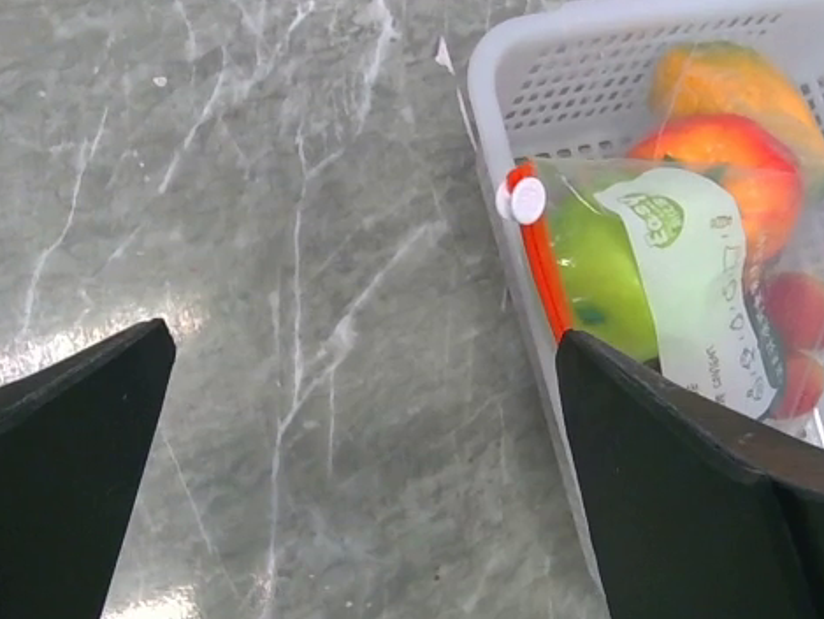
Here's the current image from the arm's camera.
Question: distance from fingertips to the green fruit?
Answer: 5 inches

